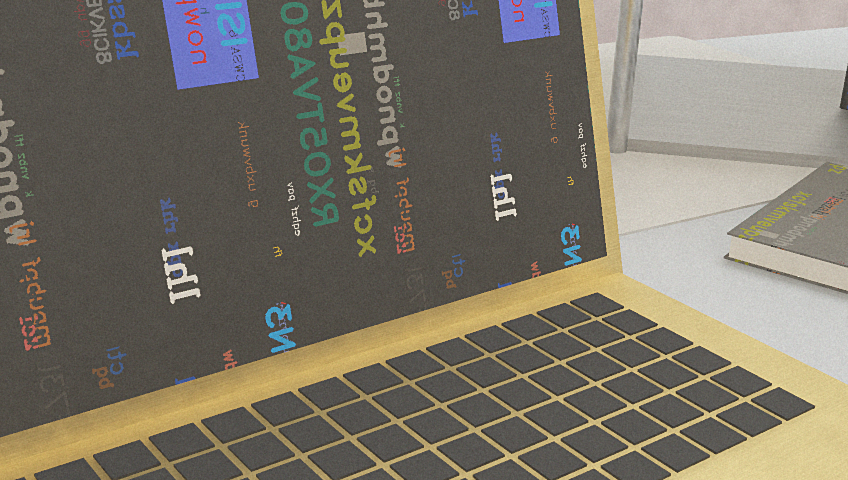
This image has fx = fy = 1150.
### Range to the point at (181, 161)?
About 0.390 meters

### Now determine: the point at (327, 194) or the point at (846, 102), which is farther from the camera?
The point at (846, 102)

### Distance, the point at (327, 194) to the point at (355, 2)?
About 0.072 meters

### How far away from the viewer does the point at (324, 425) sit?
About 0.387 meters

